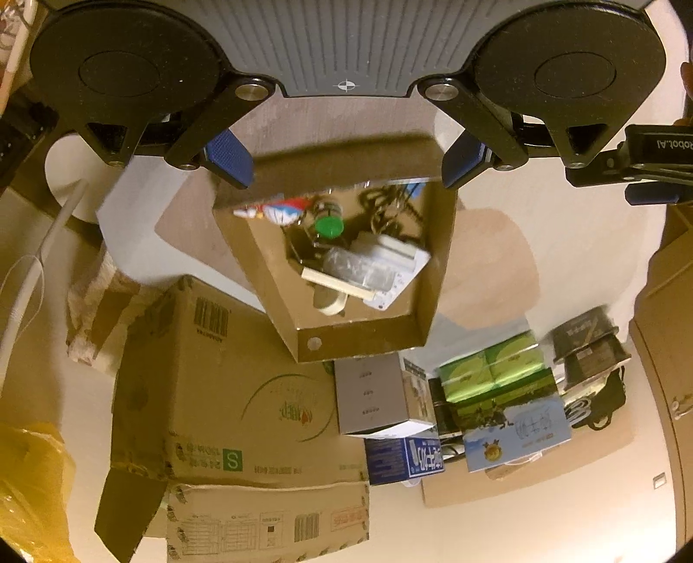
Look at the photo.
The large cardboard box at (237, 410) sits 36.9 cm from the camera.
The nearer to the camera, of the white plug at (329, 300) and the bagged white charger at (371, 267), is the bagged white charger.
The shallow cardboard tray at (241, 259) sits 32.0 cm from the camera.
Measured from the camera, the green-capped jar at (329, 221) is 32.5 cm away.
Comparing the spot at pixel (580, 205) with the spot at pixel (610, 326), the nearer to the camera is the spot at pixel (580, 205).
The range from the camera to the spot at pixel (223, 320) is 42.5 cm.
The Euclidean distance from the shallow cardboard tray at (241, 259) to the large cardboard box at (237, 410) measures 20.2 cm.
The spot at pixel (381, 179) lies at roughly 25.6 cm from the camera.
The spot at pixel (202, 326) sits 39.1 cm from the camera.
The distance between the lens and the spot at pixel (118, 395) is 41.4 cm.
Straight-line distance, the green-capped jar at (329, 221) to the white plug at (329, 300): 12.6 cm.
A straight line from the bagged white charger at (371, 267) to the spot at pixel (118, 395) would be 47.3 cm long.
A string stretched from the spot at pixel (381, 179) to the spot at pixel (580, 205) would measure 33.4 cm.
